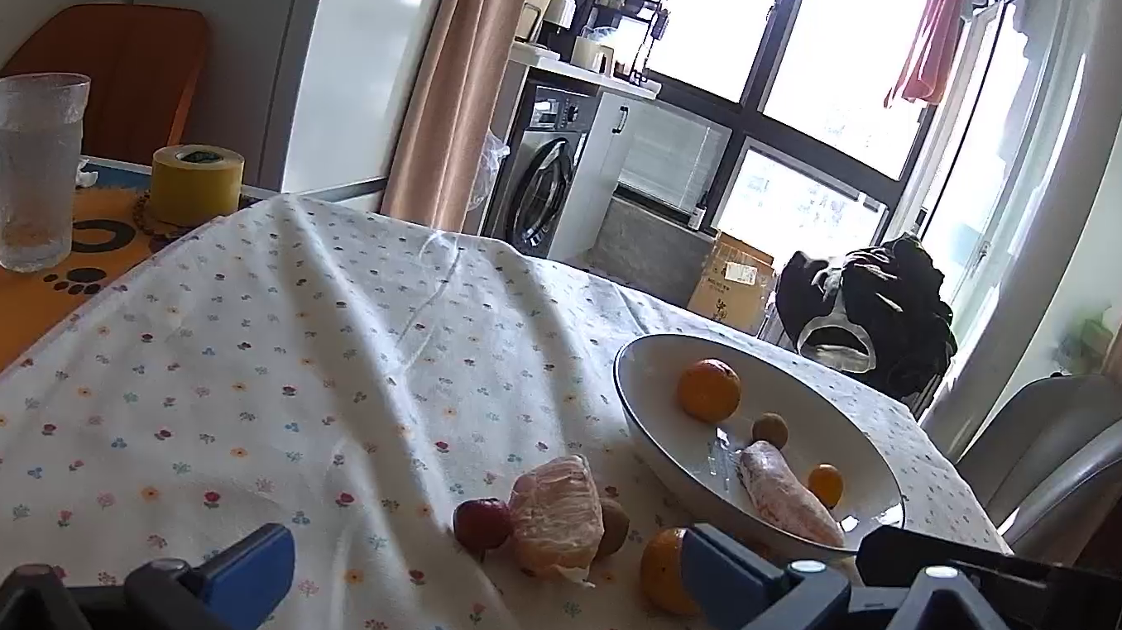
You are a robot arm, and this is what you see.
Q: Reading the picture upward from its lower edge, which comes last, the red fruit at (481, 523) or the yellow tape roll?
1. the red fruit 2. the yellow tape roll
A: 2
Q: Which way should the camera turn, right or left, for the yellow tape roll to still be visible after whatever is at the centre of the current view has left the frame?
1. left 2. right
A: 1
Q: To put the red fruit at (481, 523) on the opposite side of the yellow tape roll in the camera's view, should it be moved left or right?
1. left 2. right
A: 1
